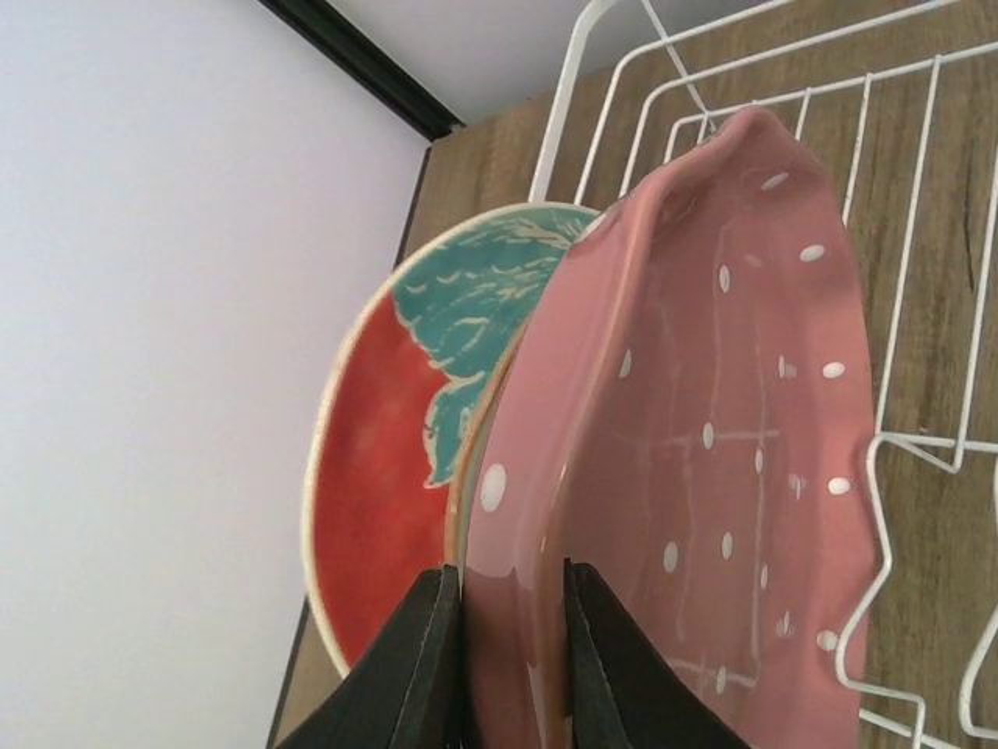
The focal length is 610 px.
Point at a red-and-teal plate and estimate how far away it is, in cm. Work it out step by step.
Pixel: (367, 515)
Opposite edges: (318, 623), (500, 209)
Apparent span = √((500 - 318)² + (623 - 209)²) = 452 px
Actual span ≈ 14.6 cm
Distance = focal length × actual span / apparent span = 610 × 14.6 / 452 = 19.7 cm
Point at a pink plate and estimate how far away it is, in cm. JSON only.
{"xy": [733, 437], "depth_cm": 16.5}
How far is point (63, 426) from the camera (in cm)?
42.4
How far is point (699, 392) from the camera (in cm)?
15.1
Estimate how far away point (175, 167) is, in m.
0.487
